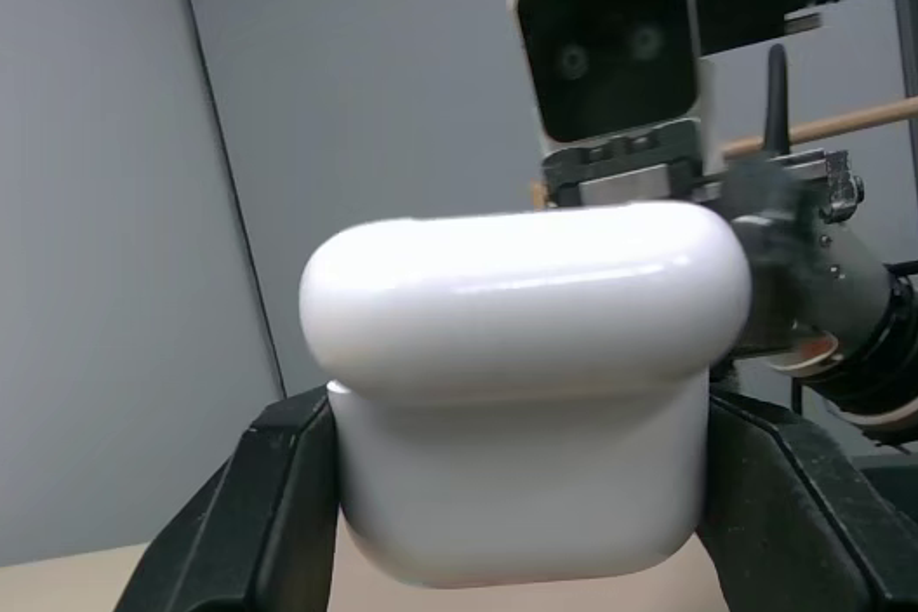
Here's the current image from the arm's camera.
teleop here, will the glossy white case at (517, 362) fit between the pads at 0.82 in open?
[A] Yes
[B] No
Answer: [B] No
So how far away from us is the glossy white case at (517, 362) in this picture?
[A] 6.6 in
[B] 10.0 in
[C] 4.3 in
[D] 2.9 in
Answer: [D] 2.9 in
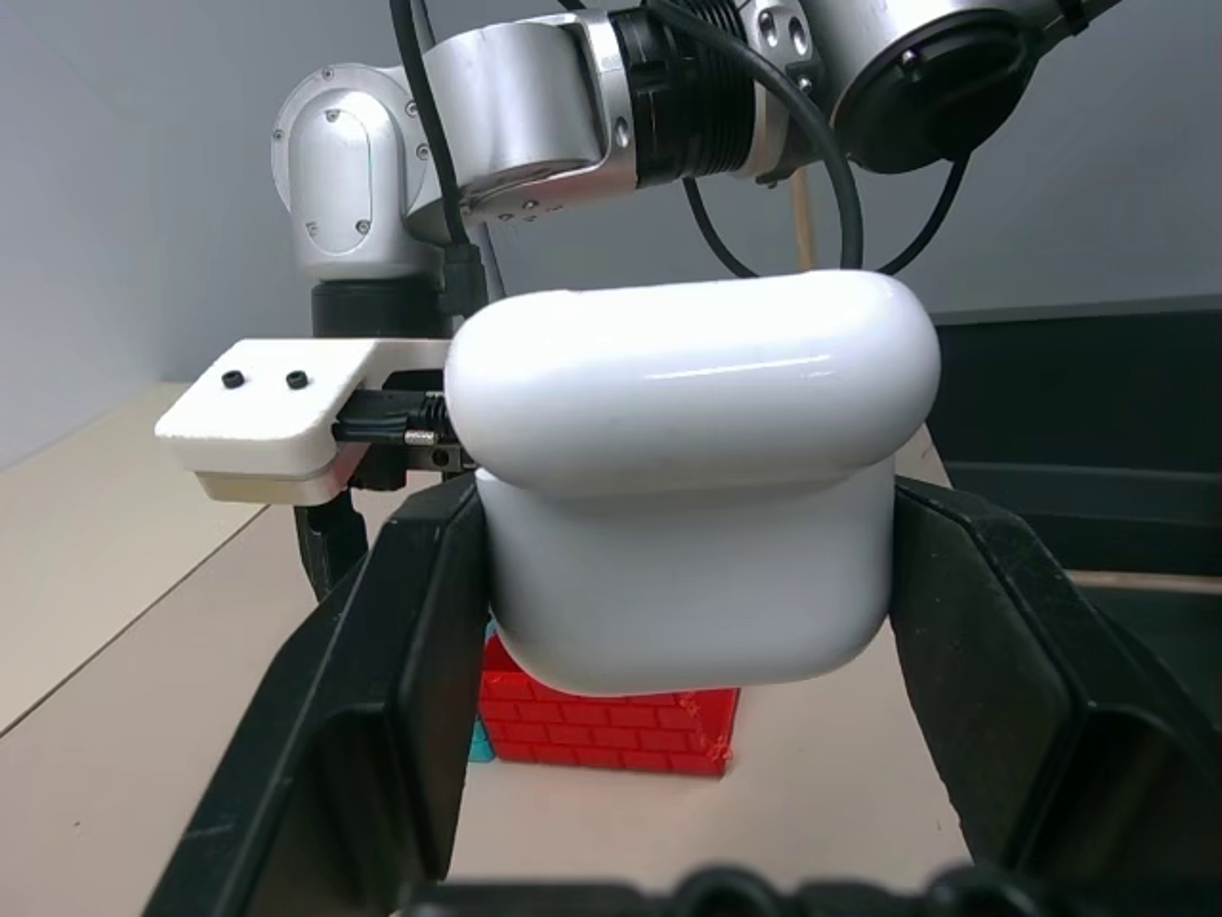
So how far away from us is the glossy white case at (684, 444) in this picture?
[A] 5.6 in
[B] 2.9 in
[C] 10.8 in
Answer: [B] 2.9 in
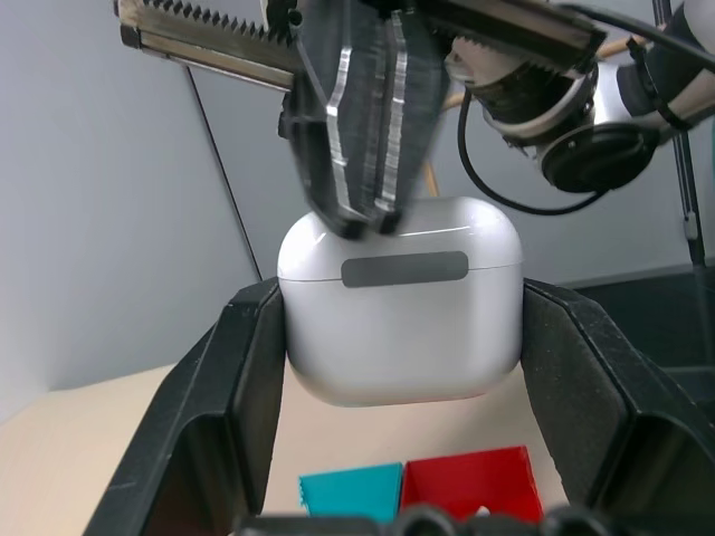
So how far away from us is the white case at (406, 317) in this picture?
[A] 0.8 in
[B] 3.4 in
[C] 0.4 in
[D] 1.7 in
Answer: [B] 3.4 in
